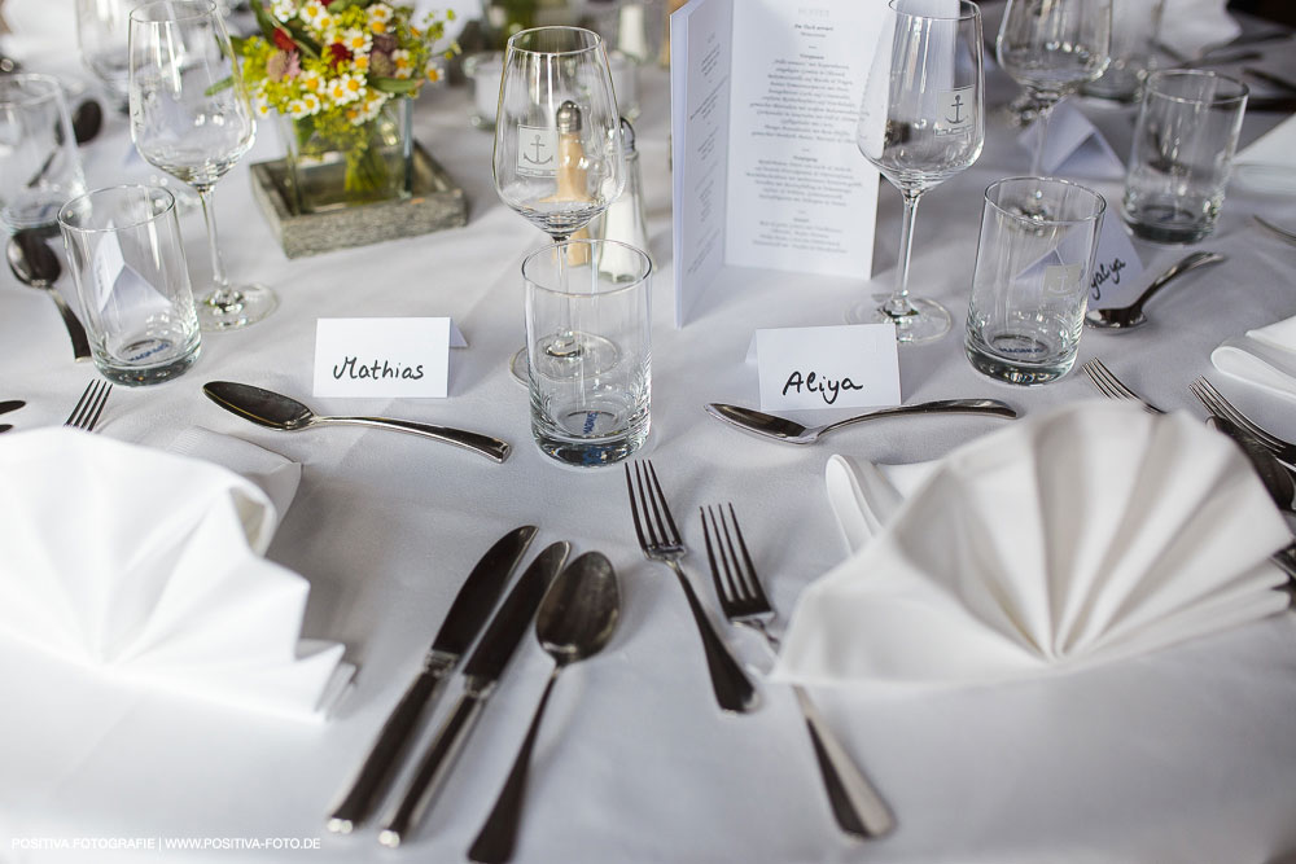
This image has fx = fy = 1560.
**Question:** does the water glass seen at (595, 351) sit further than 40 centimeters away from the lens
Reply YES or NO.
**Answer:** YES

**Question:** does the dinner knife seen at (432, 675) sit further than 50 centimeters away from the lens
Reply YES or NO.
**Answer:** YES

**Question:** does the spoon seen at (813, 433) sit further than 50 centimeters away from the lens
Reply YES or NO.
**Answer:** YES

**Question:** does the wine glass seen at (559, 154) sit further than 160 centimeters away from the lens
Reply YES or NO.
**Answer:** NO

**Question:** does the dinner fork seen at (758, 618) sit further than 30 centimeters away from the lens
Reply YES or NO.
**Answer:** YES

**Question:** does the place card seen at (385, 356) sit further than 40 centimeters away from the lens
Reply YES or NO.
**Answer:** YES

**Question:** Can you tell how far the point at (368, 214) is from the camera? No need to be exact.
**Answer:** About 113 centimeters

